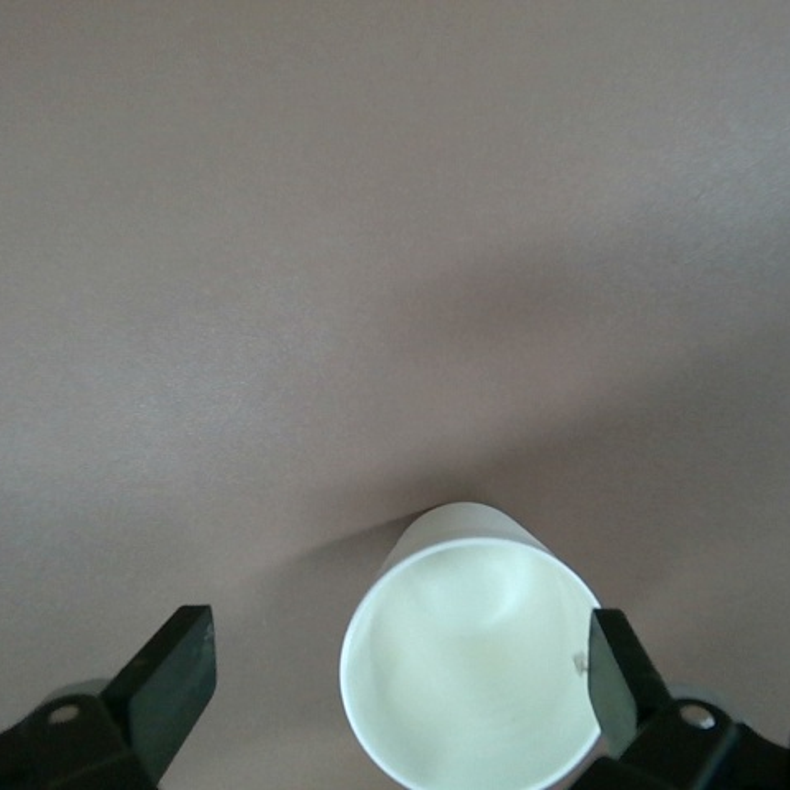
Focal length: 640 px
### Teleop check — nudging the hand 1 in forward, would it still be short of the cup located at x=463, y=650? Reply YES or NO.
YES

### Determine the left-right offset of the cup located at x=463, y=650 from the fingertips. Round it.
2 cm right

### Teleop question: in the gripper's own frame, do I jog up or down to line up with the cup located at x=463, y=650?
down

